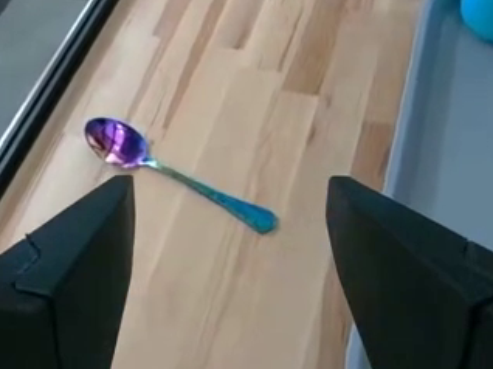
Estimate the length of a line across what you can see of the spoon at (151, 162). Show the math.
Actual size ≈ 20.5 cm
Opposite edges: (85, 123), (269, 234)
Apparent size = √((269 - 85)² + (234 - 123)²) = 215 px
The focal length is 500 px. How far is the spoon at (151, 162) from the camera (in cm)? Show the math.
Distance = focal length · actual size / apparent size = 500 · 20.5 / 215 = 47.7 cm
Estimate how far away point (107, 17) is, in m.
0.621
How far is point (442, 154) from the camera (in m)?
0.413
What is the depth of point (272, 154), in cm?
45.6
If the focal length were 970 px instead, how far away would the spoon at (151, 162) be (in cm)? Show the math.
Distance = focal length · actual size / apparent size = 970 · 20.5 / 215 = 92.5 cm
